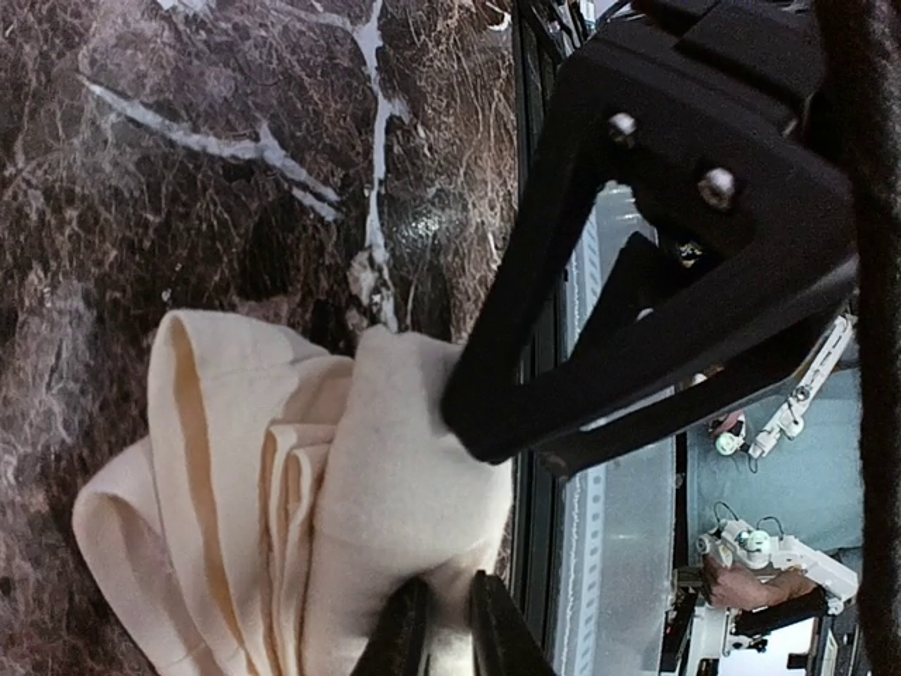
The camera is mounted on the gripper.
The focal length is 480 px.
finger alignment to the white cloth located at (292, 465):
Left 30 millimeters / up 31 millimeters
